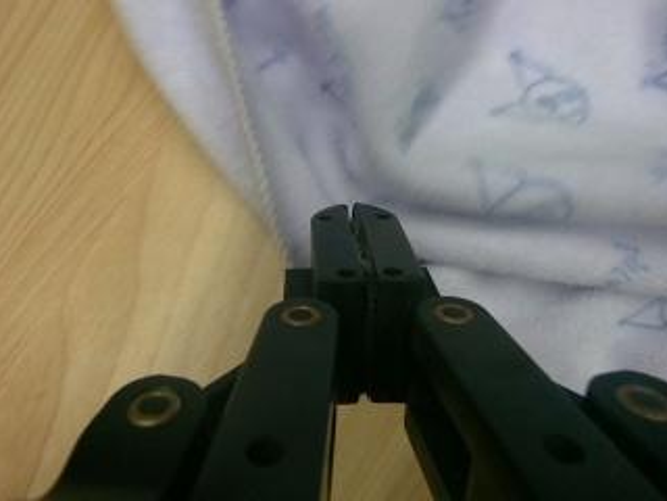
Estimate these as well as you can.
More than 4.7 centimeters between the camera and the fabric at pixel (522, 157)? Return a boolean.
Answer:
True
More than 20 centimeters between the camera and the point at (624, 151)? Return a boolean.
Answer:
False
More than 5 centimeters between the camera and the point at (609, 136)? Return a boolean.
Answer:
True
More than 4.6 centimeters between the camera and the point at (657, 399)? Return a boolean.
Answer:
True
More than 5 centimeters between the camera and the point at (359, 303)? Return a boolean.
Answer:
True
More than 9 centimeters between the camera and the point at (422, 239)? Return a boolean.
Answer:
True
